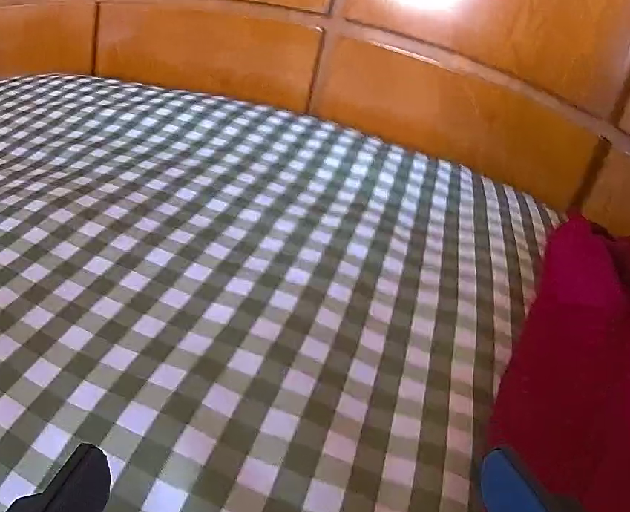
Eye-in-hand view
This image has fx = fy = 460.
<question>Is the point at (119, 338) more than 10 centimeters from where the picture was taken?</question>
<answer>Yep</answer>
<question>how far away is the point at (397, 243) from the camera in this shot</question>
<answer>35.4 centimeters</answer>
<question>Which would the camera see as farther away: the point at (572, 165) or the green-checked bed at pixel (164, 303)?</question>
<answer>The point at (572, 165)</answer>
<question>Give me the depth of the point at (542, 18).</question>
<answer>46.1 centimeters</answer>
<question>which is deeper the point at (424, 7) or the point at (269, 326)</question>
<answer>The point at (424, 7)</answer>
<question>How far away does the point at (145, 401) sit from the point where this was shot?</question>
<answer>18.6 centimeters</answer>
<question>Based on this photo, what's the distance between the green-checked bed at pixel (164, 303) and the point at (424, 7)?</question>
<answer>48.4 centimeters</answer>
